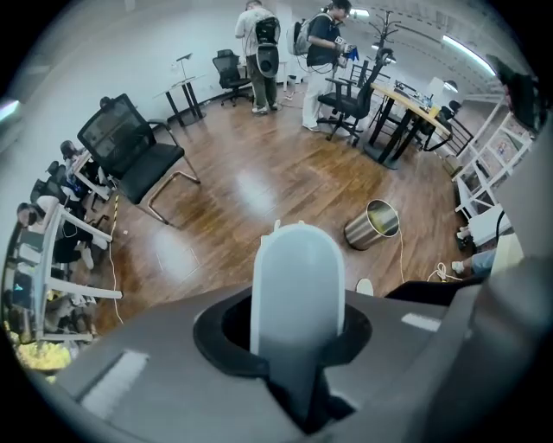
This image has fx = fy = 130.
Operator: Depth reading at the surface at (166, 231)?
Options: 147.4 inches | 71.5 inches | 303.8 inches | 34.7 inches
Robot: 34.7 inches
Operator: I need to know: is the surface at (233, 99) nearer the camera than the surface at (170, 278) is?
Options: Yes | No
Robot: No
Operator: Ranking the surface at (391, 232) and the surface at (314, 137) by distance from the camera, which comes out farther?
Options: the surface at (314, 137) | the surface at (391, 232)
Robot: the surface at (314, 137)
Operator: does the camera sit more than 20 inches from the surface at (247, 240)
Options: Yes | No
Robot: Yes
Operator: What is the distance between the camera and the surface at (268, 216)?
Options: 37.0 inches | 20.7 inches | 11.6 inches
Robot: 37.0 inches
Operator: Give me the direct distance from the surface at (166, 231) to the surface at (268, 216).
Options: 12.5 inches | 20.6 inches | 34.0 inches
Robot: 34.0 inches
